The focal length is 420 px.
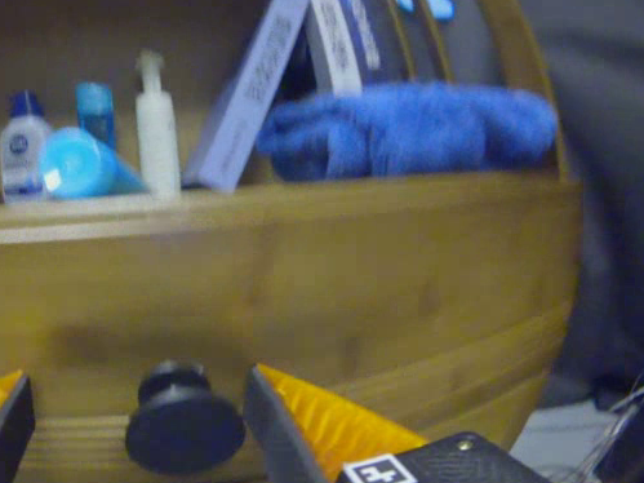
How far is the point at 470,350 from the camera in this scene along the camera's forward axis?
8.44 inches

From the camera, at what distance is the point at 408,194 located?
186 millimetres

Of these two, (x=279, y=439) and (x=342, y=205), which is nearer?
(x=279, y=439)

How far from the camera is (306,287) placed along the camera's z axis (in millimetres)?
167

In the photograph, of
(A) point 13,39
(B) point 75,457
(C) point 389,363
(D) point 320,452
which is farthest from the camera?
(A) point 13,39

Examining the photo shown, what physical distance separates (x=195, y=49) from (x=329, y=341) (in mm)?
475

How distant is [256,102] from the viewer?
34.2 cm

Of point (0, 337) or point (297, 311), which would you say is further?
point (297, 311)

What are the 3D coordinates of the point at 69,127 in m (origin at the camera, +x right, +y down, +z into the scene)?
(-0.290, -0.159, 0.417)

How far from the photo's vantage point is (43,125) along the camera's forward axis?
1.095ft

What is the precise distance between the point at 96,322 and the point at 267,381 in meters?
0.067

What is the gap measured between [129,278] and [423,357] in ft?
0.472

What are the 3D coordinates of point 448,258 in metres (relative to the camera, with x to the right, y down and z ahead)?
(0.063, 0.010, 0.199)

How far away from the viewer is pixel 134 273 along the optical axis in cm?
13.7

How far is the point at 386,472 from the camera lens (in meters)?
0.083

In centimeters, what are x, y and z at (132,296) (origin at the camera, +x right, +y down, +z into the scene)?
(-6.6, 2.3, 13.8)

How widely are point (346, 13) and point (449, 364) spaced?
0.370 metres

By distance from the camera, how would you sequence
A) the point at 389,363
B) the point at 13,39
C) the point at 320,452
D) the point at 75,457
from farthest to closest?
the point at 13,39 → the point at 389,363 → the point at 75,457 → the point at 320,452

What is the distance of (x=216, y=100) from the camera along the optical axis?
486 mm

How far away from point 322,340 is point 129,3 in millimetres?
535

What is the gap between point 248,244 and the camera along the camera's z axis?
15.5 cm

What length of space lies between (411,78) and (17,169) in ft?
1.308

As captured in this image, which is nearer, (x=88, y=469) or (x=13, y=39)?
(x=88, y=469)
